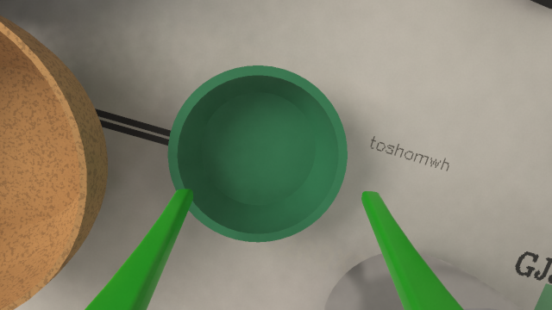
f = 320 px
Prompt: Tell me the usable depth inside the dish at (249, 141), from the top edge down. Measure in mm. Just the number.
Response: 23

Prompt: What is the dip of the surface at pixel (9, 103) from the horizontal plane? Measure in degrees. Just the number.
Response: 0

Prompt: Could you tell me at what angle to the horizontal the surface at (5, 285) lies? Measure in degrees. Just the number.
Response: 74

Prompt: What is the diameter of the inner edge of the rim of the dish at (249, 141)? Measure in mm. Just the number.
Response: 72

